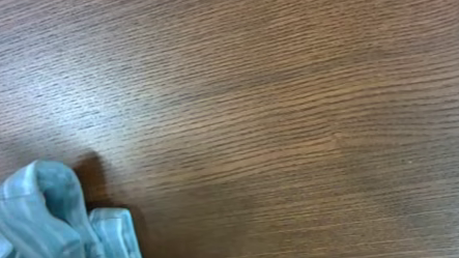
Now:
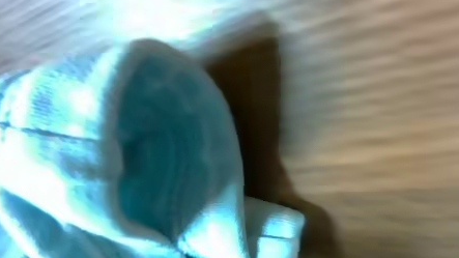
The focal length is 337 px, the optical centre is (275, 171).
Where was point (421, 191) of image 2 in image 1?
[256, 177]
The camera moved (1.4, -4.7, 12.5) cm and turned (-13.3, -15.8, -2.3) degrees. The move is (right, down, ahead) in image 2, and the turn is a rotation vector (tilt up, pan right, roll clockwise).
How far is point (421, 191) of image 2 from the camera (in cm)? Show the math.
Same point in image 1: (256, 177)
Lens distortion: small
Without the rotation = (256, 177) rotated by (13.3, 15.8, 2.3) degrees = (353, 97)
Parallax in y = 97 - 191 = -94 px
Pixels from centre = 97 - 171 = -74 px
Depth = (focal length * move down - pixels from centre * move ahead) / parallax = (337 * (-4.7) - (-74) * 12.5) / (-94) = (-1583.9 - (-925)) / (-94) = -658.9 / (-94) = 7.0 cm
